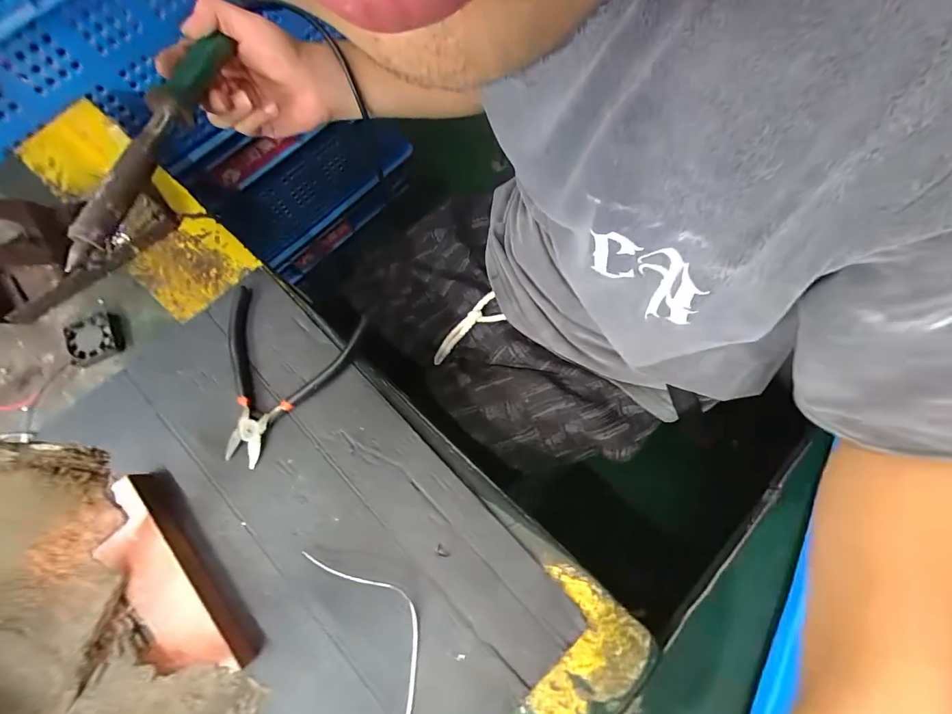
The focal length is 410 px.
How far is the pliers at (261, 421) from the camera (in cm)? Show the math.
Edge pixels: (225, 458), (366, 318)
Real span across the line of sight ~ 17.0 cm
Apparent span = sqrt((366 - 225)**2 + (458 - 318)**2) = 199 px
Depth = focal length * real span / apparent span = 410 * 17.0 / 199 = 35.0 cm
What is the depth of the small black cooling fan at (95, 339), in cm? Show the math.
Edge pixels: (66, 350), (124, 324)
Real span across the line of sight ~ 5.6 cm
Apparent span = sqrt((124 - 66)**2 + (350 - 324)**2) = 64 px
Depth = focal length * real span / apparent span = 410 * 5.6 / 64 = 35.9 cm
